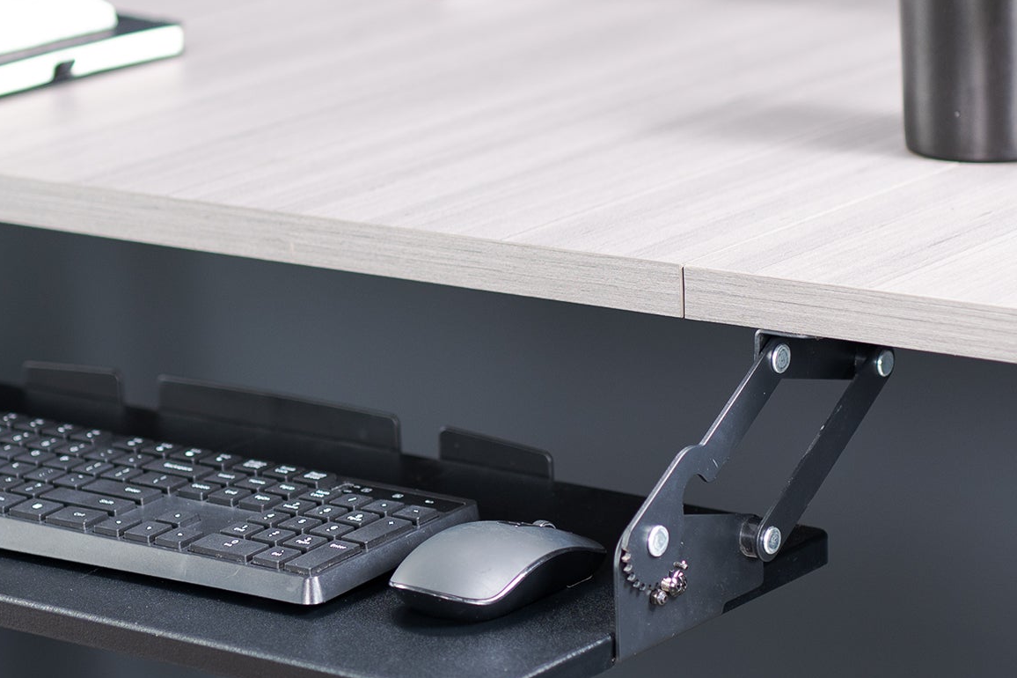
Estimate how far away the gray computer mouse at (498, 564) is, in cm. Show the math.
Endpoints: (390, 585), (604, 549)
True span ≈ 8.4 cm
Span in the image = √((604 − 390)² + (585 − 549)²) = 217 px
Focal length ≈ 5690 px
Distance from the camera = focal length × true span / span in the image = 5690 × 8.4 / 217 = 220.3 cm
